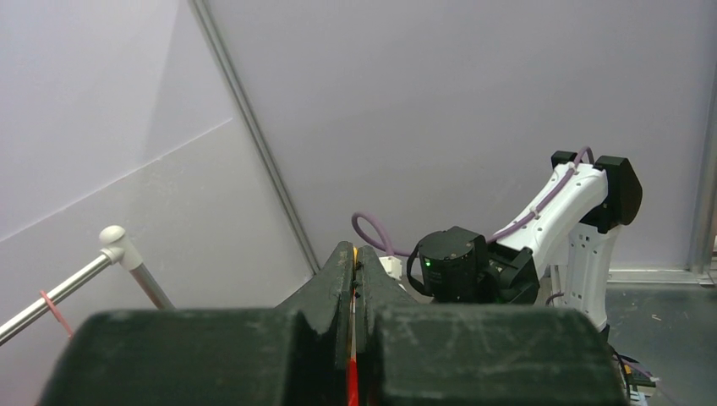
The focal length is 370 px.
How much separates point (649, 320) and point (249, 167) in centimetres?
101.8

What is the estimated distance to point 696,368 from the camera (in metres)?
0.644

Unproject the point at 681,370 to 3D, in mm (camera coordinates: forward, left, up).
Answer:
(647, -578, -296)

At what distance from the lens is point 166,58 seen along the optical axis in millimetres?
846

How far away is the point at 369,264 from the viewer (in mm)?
115

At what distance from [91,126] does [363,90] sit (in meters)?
0.571

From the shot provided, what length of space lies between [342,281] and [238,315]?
66 mm

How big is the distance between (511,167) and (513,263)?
49.1 cm

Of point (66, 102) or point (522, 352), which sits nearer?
point (522, 352)

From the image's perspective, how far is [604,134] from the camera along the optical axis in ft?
2.431

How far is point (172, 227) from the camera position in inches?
32.25

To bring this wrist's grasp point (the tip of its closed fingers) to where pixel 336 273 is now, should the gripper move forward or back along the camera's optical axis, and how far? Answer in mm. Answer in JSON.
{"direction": "back", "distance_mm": 44}

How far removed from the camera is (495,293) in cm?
39.7

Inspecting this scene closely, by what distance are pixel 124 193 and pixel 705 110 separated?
1124 mm

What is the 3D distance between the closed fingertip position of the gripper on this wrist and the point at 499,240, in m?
0.351

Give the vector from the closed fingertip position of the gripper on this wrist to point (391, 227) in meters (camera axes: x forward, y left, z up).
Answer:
(0.907, -0.097, -0.047)

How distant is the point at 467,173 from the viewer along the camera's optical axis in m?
0.891

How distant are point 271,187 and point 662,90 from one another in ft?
3.119

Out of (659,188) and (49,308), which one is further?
(659,188)

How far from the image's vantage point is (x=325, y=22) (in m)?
0.830

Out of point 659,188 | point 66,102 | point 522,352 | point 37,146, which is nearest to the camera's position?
point 522,352

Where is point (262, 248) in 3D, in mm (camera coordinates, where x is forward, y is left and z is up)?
(1055, 276, -124)

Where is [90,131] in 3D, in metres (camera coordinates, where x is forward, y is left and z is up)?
(0.695, 0.514, 0.142)

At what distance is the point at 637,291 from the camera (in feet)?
2.657

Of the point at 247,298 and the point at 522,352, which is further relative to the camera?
the point at 247,298

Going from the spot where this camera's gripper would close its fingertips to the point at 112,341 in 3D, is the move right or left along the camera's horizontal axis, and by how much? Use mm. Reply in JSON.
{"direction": "left", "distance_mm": 20}

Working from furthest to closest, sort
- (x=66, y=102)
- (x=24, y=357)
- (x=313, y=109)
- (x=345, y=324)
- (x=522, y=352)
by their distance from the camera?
(x=313, y=109) → (x=66, y=102) → (x=24, y=357) → (x=345, y=324) → (x=522, y=352)
